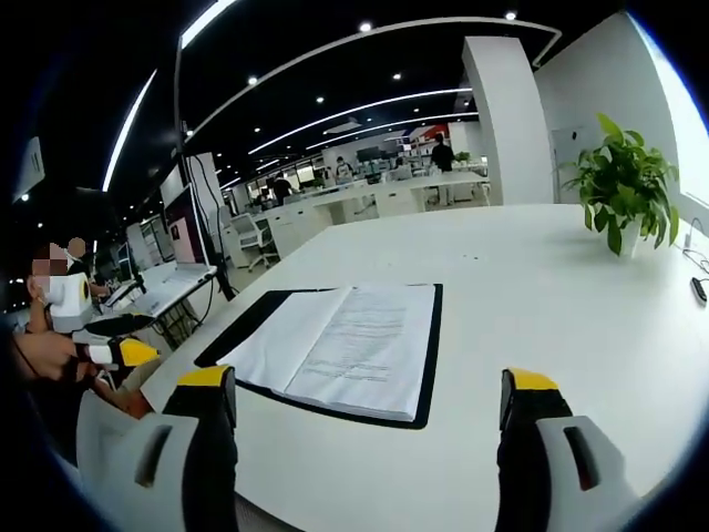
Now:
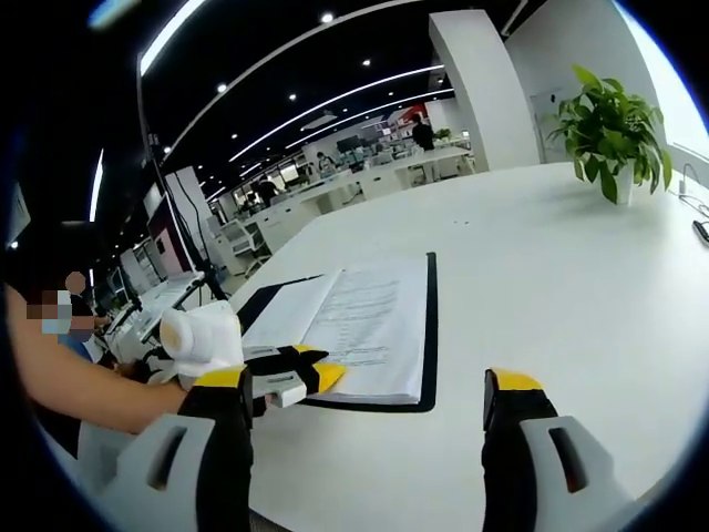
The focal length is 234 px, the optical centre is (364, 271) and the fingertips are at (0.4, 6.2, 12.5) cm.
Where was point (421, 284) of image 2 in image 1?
[426, 313]
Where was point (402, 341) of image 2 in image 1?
[404, 365]
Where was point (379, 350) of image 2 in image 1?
[382, 369]
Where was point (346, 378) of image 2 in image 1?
[349, 390]
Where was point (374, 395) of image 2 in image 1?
[375, 409]
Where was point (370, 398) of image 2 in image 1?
[370, 411]
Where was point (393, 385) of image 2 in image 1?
[393, 402]
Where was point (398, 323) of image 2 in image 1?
[402, 347]
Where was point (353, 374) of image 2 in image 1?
[357, 387]
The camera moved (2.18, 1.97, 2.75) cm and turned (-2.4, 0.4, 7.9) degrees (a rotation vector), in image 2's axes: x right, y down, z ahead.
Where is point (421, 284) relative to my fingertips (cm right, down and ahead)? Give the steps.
In image 1: (426, 313)
Lens distortion: too large to triangulate
Estimated depth ≈ 36.4 cm
Right of the camera ≈ 9.1 cm
Down from the camera ≈ 2.1 cm
From the fingertips = (right, down, depth) − fingertips = (9.1, 2.1, 36.4) − (0.4, 6.2, 12.5) = (8.7, -4.1, 23.9) cm
If I closed now, would that point be between the fingertips? no
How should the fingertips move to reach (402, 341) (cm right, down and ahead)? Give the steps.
In image 1: (404, 365)
Lens distortion: too large to triangulate
Estimated depth ≈ 26.7 cm
Right of the camera ≈ 4.6 cm
Down from the camera ≈ 8.4 cm
From the fingertips = (right, down, depth) − fingertips = (4.6, 8.4, 26.7) − (0.4, 6.2, 12.5) = (4.2, 2.2, 14.2) cm
If I closed now, would that point be between the fingertips? no
